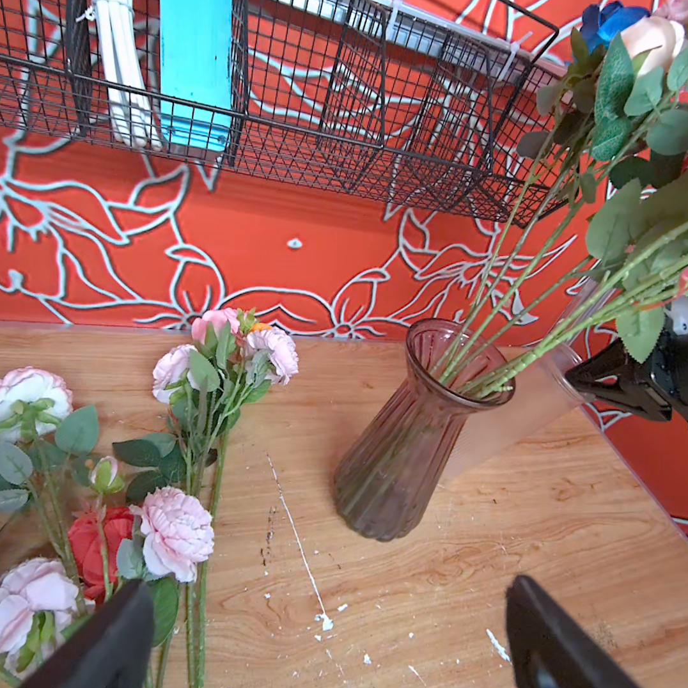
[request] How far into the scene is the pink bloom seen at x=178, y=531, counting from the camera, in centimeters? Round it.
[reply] 33 centimeters from the camera.
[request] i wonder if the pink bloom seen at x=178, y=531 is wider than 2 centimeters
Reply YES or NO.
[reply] YES
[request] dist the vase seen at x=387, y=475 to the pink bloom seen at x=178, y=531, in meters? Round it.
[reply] Close to 0.19 meters.
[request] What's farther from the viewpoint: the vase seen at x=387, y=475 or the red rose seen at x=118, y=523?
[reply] It would be the vase.
